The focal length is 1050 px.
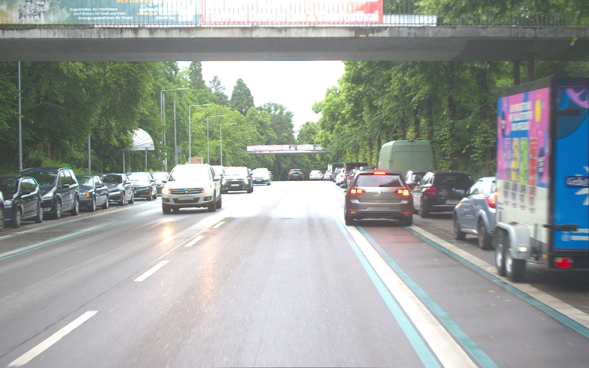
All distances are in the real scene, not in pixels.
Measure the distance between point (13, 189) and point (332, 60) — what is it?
33.9 feet

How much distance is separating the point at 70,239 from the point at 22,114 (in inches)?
809

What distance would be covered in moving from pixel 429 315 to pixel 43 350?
4060 millimetres

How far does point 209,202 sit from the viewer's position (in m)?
35.8

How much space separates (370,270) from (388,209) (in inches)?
430

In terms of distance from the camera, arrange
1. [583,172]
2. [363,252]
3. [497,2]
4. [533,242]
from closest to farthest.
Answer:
[583,172], [533,242], [363,252], [497,2]

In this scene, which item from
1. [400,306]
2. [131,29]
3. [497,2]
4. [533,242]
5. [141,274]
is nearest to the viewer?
[400,306]

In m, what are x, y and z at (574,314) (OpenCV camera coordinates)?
(2.96, 1.39, 11.02)

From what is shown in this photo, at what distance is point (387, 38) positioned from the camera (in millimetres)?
28861

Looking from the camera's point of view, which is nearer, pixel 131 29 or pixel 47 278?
pixel 47 278

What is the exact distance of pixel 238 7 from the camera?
29.0 m

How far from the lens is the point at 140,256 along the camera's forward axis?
1784cm

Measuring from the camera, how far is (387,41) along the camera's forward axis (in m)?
29.1

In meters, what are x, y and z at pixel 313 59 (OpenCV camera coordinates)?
(0.63, -3.64, 31.80)

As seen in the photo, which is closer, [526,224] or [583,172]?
[583,172]

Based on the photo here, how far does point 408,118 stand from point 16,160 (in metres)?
28.2

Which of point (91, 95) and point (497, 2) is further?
point (91, 95)

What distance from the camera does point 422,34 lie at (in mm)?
28775

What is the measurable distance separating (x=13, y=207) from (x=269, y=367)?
21.7 m

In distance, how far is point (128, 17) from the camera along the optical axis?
95.1ft

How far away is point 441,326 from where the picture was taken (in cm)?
1017

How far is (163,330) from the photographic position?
384 inches

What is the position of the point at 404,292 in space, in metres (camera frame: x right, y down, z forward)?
(1.37, 1.37, 12.91)
